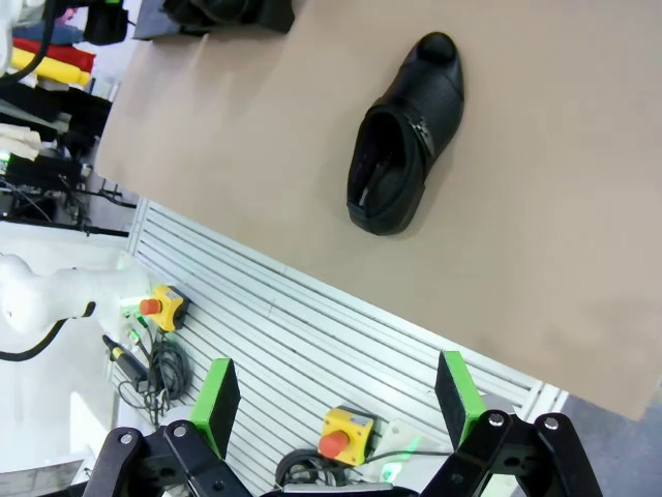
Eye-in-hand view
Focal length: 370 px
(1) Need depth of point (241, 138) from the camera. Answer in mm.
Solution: 586 mm or so.
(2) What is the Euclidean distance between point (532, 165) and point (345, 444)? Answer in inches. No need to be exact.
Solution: Around 18 in, point to point.
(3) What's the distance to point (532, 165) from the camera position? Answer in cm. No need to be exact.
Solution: Estimated at 38 cm.
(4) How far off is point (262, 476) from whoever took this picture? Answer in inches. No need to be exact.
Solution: Its depth is about 28 in.
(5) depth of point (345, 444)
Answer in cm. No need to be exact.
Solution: Roughly 53 cm.
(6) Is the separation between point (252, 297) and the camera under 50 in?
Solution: Yep
